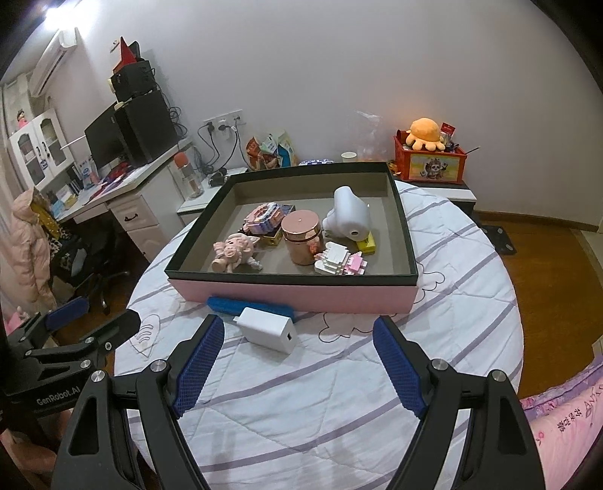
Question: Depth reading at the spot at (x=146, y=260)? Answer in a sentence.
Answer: The spot at (x=146, y=260) appears at a camera distance of 161.5 centimetres.

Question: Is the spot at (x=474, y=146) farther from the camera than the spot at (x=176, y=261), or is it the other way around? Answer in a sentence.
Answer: Checking the spot at (x=474, y=146) against the spot at (x=176, y=261), the farther from the camera turns out to be the spot at (x=474, y=146).

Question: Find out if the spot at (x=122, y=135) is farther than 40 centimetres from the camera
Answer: yes

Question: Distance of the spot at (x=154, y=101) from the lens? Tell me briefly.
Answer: The spot at (x=154, y=101) sits 85.6 centimetres from the camera.

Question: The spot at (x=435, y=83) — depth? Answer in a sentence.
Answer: The spot at (x=435, y=83) appears at a camera distance of 73.2 centimetres.

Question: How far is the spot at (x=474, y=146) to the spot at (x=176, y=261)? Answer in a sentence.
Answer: The spot at (x=474, y=146) and the spot at (x=176, y=261) are 143.0 centimetres apart.

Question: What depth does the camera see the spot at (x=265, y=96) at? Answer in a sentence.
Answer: From the viewpoint of this photo, the spot at (x=265, y=96) is 96.5 centimetres away.

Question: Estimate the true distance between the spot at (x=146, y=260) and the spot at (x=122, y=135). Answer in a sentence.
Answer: The direct distance between the spot at (x=146, y=260) and the spot at (x=122, y=135) works out to 107.9 centimetres.

